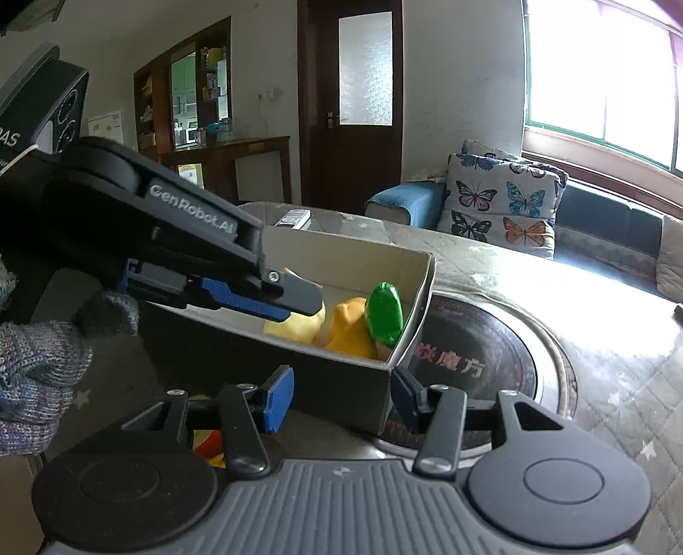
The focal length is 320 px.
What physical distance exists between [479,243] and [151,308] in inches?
20.70

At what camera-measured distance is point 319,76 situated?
2.06 m

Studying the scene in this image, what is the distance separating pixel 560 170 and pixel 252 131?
7.727 ft

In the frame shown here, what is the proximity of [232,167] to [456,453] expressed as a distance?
3.03 meters

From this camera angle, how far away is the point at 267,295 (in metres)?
0.15

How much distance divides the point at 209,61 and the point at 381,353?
3.46 meters

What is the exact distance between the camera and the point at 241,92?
7.458 ft

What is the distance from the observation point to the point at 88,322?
10.1 cm

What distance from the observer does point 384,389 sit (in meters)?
0.19

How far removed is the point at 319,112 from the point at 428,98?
3.161ft

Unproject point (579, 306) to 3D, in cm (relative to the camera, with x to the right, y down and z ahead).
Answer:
(33.8, 1.6, 35.8)

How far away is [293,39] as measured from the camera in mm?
1831

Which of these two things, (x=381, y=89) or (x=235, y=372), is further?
(x=381, y=89)

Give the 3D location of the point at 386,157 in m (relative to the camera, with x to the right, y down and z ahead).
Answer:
(0.320, -0.992, 2.118)

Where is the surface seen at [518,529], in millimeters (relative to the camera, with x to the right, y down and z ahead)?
(29, 38, 35)

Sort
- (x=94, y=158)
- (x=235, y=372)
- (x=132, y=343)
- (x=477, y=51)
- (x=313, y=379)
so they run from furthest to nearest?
(x=477, y=51) > (x=132, y=343) > (x=235, y=372) > (x=313, y=379) > (x=94, y=158)

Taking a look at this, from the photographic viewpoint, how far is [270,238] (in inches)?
15.49

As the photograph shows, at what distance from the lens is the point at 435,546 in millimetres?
35

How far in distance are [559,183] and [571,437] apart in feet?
5.48

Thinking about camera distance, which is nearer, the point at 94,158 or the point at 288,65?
the point at 94,158

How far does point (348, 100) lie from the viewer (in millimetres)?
2186

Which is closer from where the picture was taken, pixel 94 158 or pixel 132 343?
pixel 94 158

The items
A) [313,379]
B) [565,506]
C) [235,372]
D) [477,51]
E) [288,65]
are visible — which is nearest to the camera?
[565,506]
